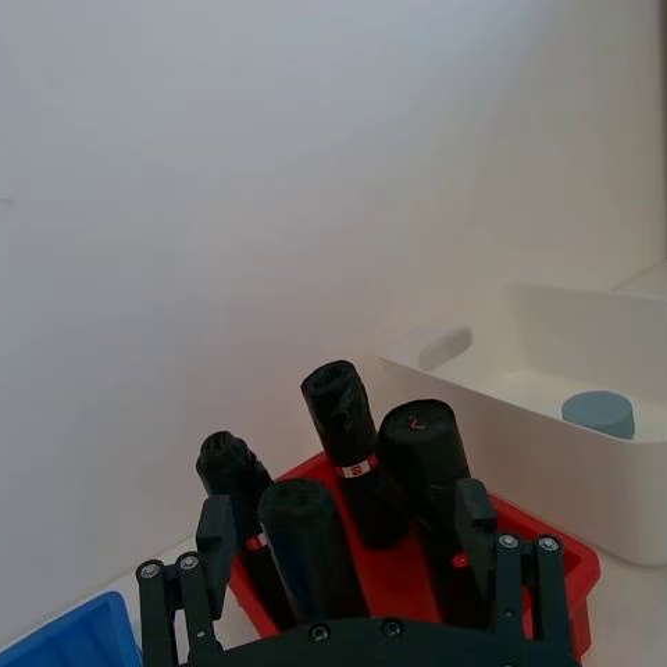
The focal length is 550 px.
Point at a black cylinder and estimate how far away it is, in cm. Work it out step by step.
Location: (299, 514)
Opposite edges: (277, 566), (347, 540)
Apparent size = sqrt((347 - 277)^2 + (566 - 540)^2) = 75 px
Real size ≈ 3.9 cm
Depth = focal length * real size / apparent size = 550 * 3.9 / 75 = 28.6 cm
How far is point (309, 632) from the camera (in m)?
0.13
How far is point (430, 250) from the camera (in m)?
0.62
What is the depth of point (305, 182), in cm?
53.4
